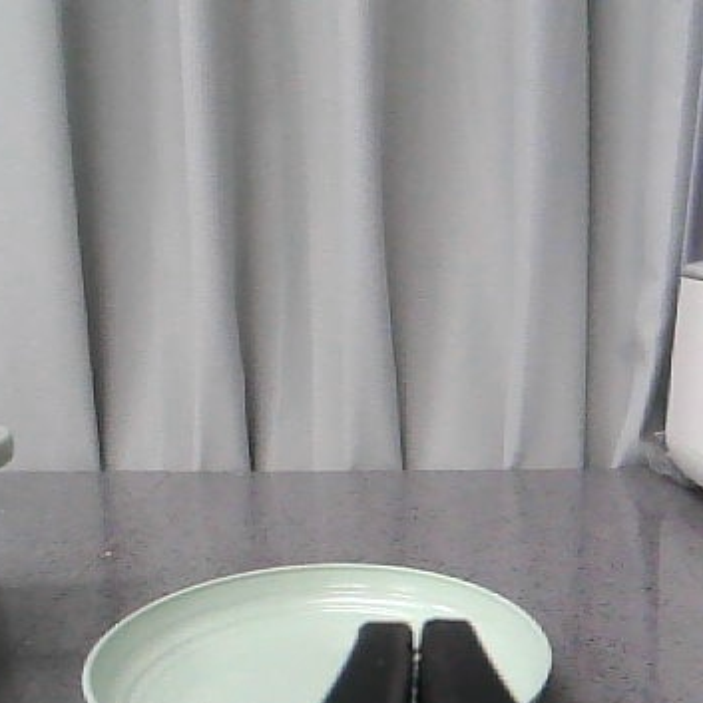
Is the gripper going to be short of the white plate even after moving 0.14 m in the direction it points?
Yes
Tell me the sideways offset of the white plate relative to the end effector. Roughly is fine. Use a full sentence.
Laterally, the white plate lies away from the gripper tips by 0.09 m left.
